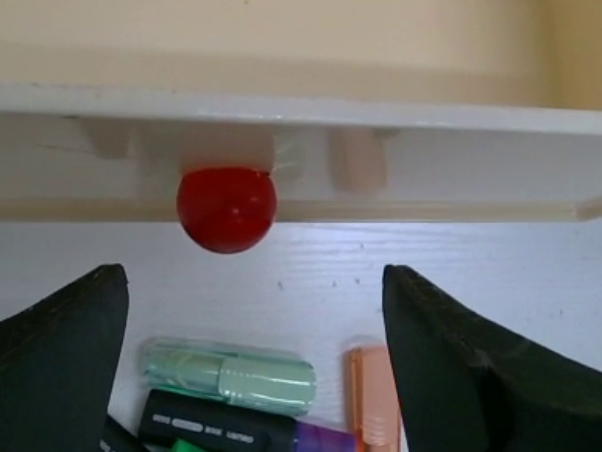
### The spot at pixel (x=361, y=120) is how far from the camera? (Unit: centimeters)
8.3 cm.

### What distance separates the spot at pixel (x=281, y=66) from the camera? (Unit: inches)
6.4 in.

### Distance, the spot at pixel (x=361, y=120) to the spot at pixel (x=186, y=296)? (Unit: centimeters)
23.9 cm.

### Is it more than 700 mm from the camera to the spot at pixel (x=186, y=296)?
No.

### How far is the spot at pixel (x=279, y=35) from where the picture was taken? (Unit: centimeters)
16.4 cm.

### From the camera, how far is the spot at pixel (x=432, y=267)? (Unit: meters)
0.350 m.

